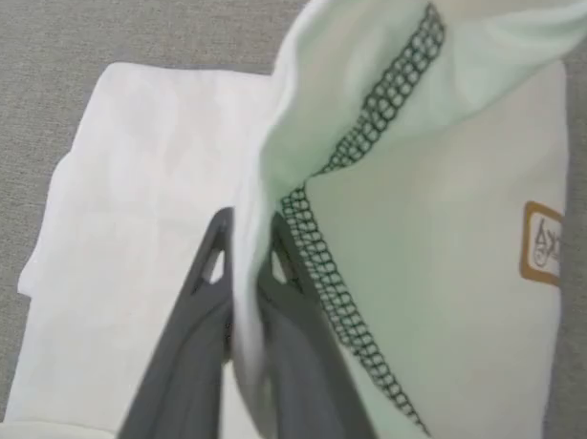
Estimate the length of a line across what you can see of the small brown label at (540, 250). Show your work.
Actual size ≈ 2.4 cm
Endpoints: (539, 281), (544, 204)
Size in the image = sqrt((544 - 539)^2 + (281 - 204)^2) = 77 px
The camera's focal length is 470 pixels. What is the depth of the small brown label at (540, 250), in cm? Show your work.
Distance from the camera = focal length * actual size / size in the image = 470 * 2.4 / 77 = 14.6 cm
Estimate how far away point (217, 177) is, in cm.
20.7
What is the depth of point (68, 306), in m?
0.210
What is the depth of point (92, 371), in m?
0.197
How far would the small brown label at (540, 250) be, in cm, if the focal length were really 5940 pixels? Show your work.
Distance from the camera = focal length * actual size / size in the image = 5940 * 2.4 / 77 = 185.1 cm
